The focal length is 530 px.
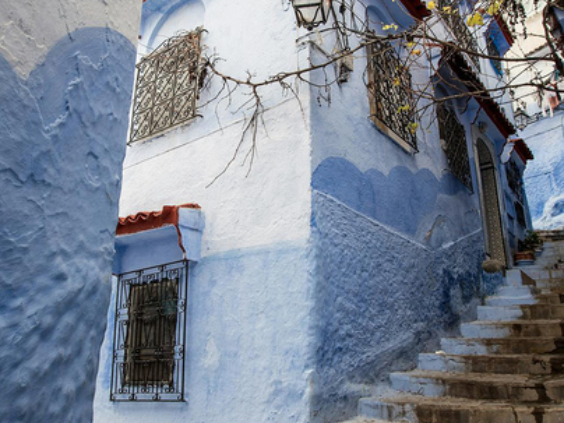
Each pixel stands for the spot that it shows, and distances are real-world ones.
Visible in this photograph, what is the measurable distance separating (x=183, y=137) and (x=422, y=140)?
332 centimetres

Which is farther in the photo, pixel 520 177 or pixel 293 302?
pixel 520 177

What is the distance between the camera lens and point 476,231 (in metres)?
8.68

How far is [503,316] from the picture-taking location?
6.85 meters

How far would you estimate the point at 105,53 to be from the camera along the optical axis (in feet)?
6.61

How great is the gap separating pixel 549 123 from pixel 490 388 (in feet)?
48.0

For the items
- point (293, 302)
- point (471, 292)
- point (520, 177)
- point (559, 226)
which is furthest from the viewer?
point (559, 226)

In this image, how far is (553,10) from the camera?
5.29 meters

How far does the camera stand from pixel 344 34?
17.8 feet

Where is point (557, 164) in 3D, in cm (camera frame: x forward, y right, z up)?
(1638, 838, 148)

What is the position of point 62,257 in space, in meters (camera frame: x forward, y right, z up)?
(1.75, -0.73, -0.15)

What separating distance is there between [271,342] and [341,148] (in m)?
1.96

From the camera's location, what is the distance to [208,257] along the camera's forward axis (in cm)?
519

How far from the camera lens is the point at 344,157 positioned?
17.1ft

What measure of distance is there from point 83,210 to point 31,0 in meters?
0.72

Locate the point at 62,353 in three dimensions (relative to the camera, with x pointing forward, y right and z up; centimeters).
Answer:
(174, -72, -46)

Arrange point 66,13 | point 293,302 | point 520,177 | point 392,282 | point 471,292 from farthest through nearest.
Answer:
point 520,177
point 471,292
point 392,282
point 293,302
point 66,13

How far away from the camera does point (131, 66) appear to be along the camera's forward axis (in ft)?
7.20

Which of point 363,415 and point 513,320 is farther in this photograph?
point 513,320

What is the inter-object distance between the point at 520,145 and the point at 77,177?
37.0 feet

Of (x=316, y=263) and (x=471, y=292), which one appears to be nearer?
(x=316, y=263)

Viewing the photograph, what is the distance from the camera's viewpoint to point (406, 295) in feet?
19.6

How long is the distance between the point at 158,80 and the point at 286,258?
10.5 ft
